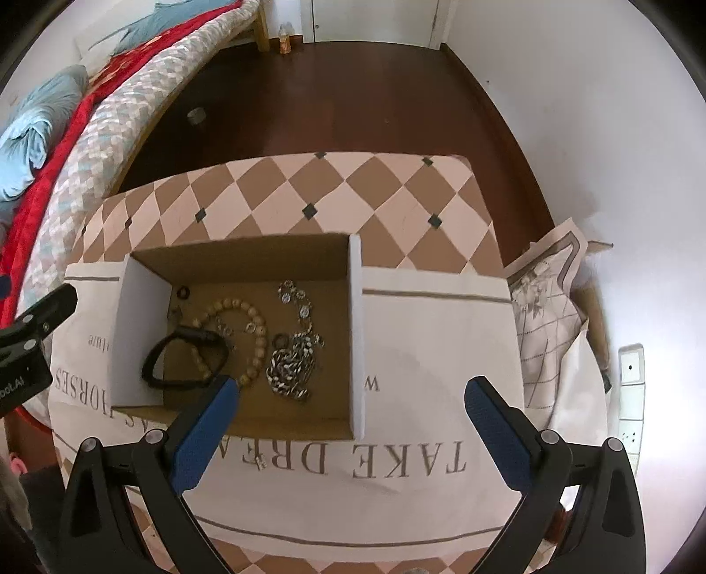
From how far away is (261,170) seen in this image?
264 mm

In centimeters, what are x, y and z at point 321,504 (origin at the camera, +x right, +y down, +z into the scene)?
(-2.4, 16.5, 17.4)

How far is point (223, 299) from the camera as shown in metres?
0.219

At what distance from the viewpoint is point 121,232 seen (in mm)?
243

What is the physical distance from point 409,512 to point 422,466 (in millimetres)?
45

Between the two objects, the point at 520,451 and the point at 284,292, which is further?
the point at 284,292

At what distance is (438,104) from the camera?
0.985 m

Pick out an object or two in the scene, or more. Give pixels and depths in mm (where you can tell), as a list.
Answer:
- cardboard box [357, 318]: 148 mm
- cloth [432, 398]: 202 mm
- black band [185, 360]

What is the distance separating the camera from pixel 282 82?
1.019 meters

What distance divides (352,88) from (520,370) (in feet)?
4.347

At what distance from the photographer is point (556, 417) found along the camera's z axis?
0.404 metres

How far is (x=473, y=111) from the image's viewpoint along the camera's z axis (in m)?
0.986

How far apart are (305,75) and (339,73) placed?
0.580 feet

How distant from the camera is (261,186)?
0.844ft

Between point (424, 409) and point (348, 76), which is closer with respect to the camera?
point (424, 409)

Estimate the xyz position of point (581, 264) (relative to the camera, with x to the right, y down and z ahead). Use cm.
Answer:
(53.9, -8.4, 46.2)

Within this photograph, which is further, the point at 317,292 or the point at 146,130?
the point at 146,130

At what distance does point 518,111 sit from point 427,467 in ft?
4.009
